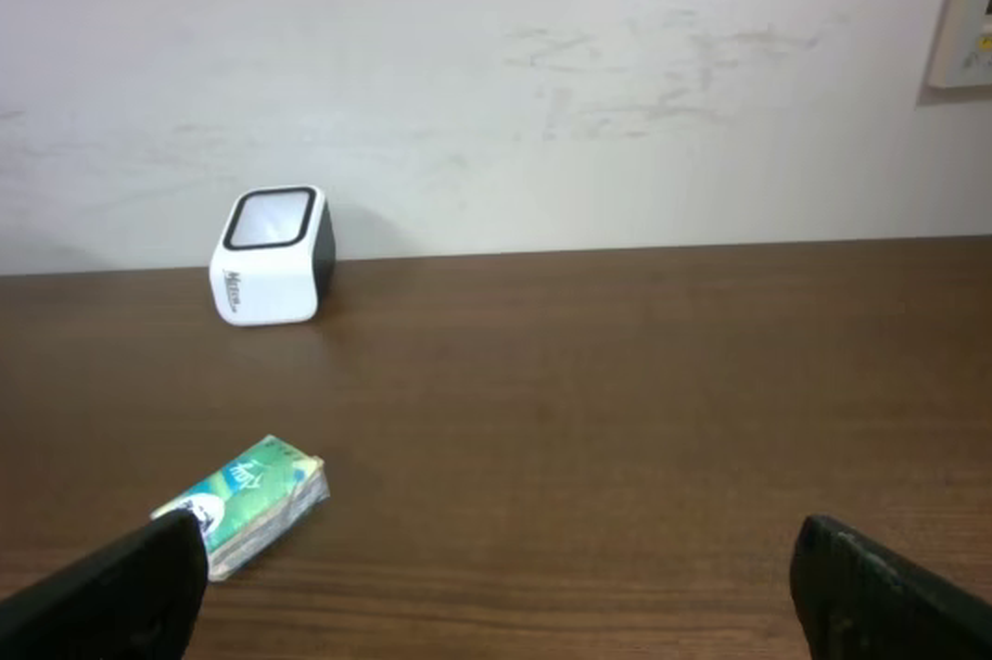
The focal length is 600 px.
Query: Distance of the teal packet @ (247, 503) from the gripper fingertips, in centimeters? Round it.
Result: 25
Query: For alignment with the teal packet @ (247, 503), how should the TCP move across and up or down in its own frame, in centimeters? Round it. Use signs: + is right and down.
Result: -13, 14
